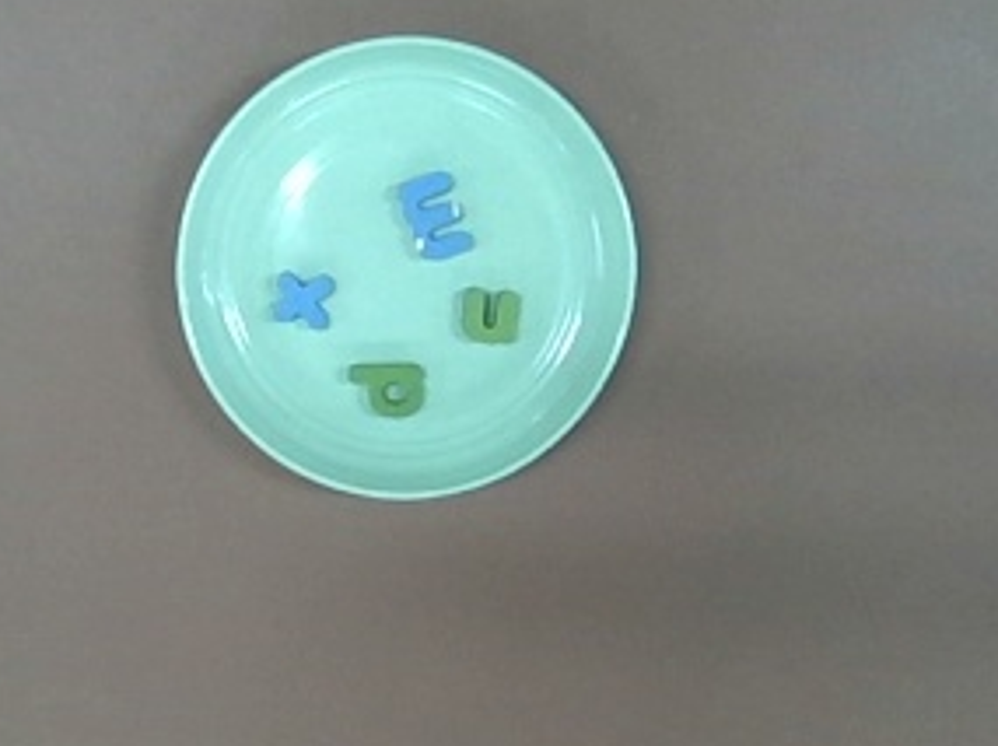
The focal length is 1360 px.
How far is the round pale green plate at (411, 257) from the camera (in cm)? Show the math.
Real size ≈ 20.0 cm
Edge pixels: (245, 430), (569, 106)
Size in pixels = sqrt((569 - 245)^2 + (430 - 106)^2) = 458 px
Depth = focal length * real size / size in pixels = 1360 * 20.0 / 458 = 59.4 cm
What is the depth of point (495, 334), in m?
0.614
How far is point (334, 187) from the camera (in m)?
0.605
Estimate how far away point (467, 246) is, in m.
0.611
